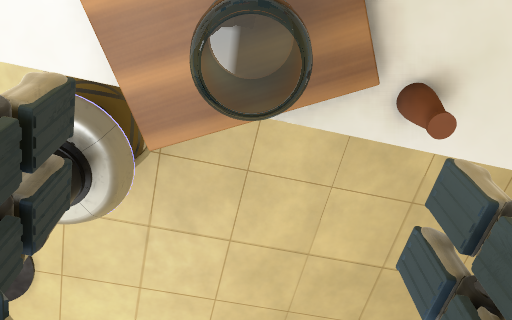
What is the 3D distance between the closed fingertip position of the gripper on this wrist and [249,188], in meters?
1.370

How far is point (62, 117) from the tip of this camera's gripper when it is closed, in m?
0.063

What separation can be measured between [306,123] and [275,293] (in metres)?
1.418

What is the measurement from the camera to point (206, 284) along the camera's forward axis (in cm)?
170.6

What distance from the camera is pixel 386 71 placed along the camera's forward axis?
0.411m

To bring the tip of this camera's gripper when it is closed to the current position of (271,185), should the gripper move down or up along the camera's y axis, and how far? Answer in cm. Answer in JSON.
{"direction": "down", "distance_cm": 8.1}

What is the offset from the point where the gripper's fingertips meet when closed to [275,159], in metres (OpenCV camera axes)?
(0.066, -0.009, 1.318)

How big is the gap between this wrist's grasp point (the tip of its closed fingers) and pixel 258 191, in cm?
137.7

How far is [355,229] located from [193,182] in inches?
24.22

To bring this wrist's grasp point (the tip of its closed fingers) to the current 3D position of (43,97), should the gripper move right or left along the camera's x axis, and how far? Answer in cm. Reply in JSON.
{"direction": "left", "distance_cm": 5.5}

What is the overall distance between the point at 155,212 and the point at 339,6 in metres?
1.312

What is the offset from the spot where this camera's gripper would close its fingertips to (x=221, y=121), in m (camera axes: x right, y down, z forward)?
(-0.031, -0.043, 0.248)

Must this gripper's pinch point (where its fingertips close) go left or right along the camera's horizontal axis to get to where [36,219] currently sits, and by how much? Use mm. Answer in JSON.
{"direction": "left", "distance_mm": 62}

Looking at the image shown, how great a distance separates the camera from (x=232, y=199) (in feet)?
5.035

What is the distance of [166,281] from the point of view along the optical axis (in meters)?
1.697

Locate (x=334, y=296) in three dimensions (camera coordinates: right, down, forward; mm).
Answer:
(314, 546, 1744)

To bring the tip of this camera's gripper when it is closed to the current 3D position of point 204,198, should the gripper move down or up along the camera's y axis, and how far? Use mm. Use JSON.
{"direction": "down", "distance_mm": 128}

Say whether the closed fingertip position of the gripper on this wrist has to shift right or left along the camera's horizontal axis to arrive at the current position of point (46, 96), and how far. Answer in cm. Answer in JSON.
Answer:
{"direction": "left", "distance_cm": 5.5}

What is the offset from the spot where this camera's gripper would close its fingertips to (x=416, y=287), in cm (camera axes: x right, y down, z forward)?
(5.5, 3.6, -0.1)

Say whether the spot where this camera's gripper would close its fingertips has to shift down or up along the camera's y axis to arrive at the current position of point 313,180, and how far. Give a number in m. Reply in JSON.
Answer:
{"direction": "down", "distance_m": 0.063}
